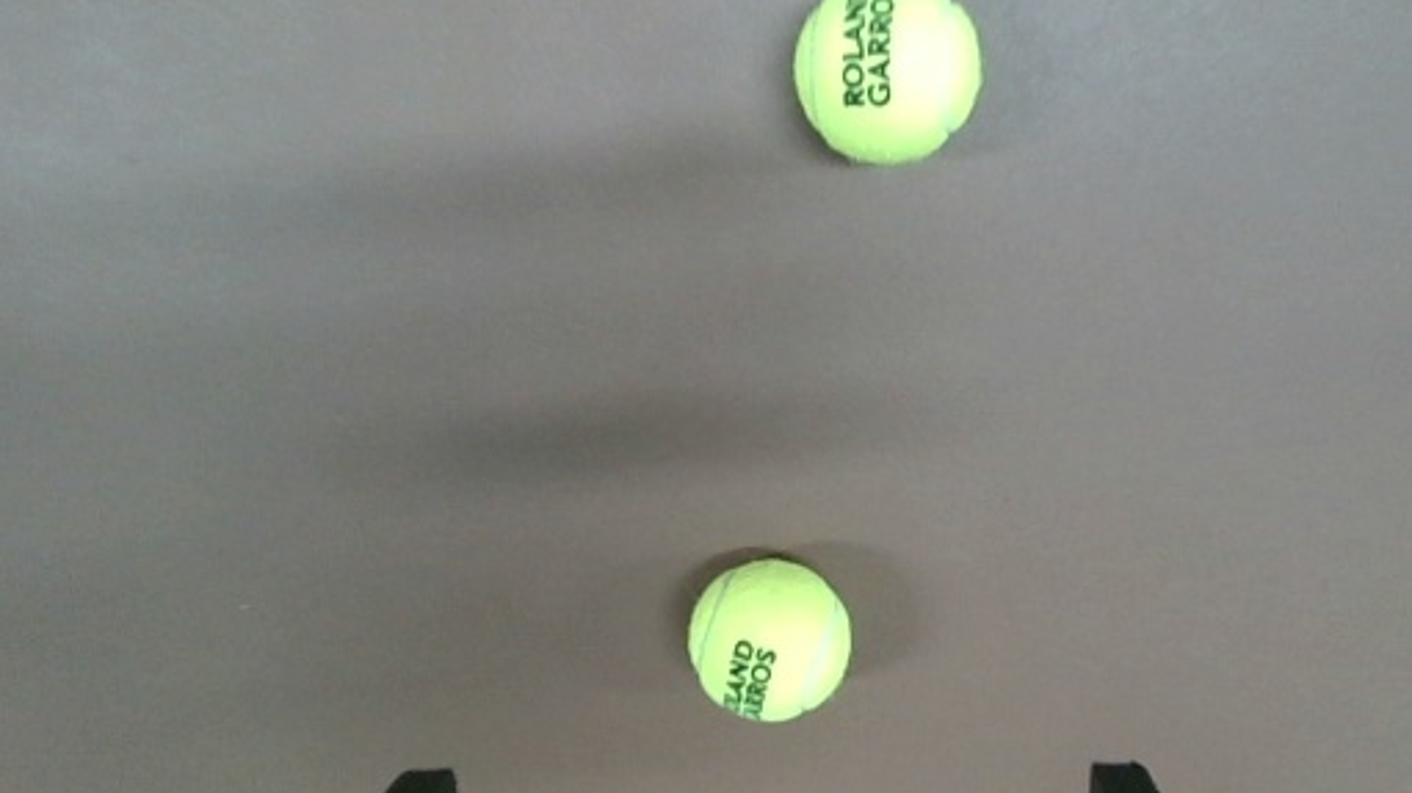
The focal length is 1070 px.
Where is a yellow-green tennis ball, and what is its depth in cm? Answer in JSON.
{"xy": [885, 67], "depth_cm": 36.4}
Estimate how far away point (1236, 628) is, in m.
0.497
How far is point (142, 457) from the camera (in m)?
0.466
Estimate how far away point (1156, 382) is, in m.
0.462
